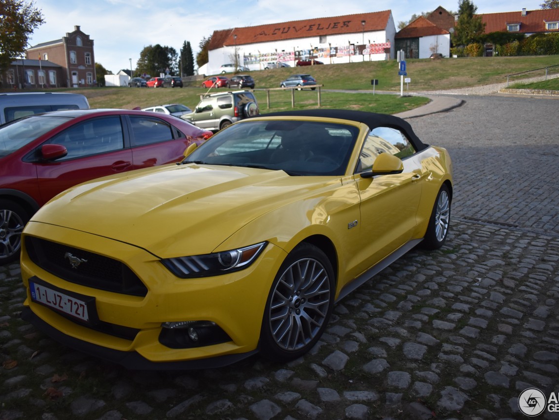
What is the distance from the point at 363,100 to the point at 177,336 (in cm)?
2870

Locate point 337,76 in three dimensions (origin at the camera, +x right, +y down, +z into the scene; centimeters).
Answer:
(678, -1566, 5926)

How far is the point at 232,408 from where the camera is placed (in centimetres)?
275

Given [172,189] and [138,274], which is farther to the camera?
[172,189]

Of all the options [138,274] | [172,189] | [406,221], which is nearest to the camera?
[138,274]

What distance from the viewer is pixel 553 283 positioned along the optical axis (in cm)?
462

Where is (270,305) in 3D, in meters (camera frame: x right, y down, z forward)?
(-0.05, 0.56, 2.96)

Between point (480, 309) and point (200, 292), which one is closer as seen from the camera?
point (200, 292)

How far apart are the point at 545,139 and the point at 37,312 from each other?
47.5 feet

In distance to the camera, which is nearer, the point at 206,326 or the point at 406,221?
the point at 206,326

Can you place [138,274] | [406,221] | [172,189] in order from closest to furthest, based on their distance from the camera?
1. [138,274]
2. [172,189]
3. [406,221]

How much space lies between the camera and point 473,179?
9340 mm

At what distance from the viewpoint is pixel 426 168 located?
5094 mm

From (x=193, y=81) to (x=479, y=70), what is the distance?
42.9 metres

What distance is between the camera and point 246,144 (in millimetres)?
4510

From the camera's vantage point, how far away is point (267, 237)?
115 inches

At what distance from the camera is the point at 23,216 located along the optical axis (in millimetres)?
5201

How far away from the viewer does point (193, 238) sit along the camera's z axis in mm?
2781

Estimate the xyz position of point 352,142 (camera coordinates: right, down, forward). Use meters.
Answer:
(0.59, -0.56, 4.15)

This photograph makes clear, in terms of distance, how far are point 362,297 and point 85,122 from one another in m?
3.79

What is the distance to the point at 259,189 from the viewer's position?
3.44 meters

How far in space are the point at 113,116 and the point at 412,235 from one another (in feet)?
12.6

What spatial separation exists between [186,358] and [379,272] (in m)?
2.50
